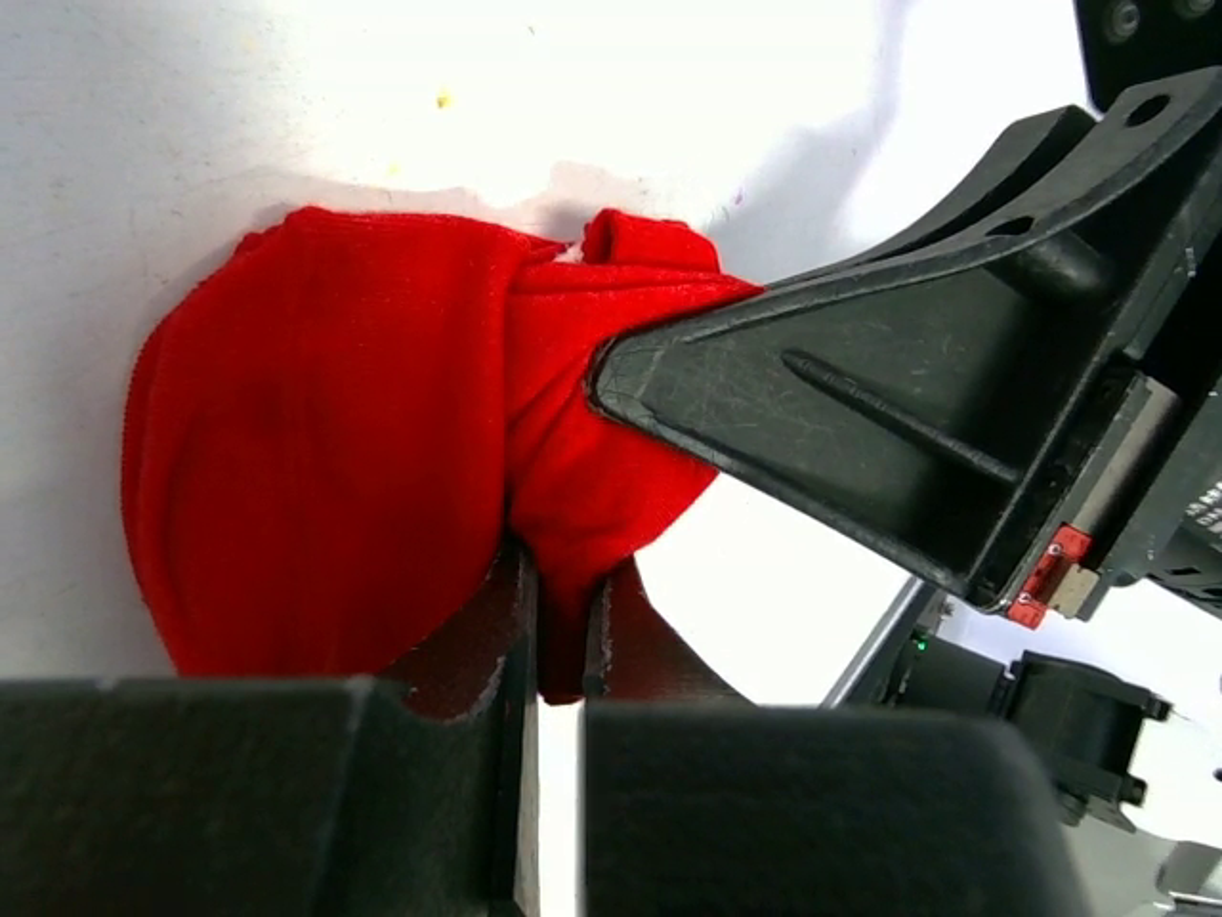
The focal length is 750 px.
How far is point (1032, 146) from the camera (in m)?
0.153
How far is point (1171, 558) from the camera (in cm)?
15.8
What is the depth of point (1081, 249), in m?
0.131
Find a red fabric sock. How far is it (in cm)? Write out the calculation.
Location: (358, 400)
Edge pixels: (127, 422), (702, 464)
Size in pixels = √((702 − 127)² + (464 − 422)²) = 577 px
Real size ≈ 8.7 cm
Depth = focal length × real size ÷ size in pixels = 750 × 8.7 ÷ 577 = 11.3 cm
